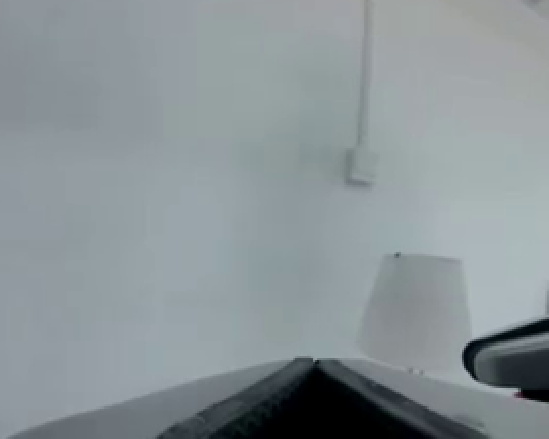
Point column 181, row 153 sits 747 millimetres from the camera.
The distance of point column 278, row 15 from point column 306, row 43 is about 113 millimetres.
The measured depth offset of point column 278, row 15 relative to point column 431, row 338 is 358 millimetres.
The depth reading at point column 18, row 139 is 646 millimetres.
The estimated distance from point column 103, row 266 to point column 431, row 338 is 687 millimetres.
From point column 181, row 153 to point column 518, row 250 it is 1244 millimetres.
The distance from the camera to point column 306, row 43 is 836 millimetres.
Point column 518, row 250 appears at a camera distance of 1052 millimetres.
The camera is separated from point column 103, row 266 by 698 millimetres.
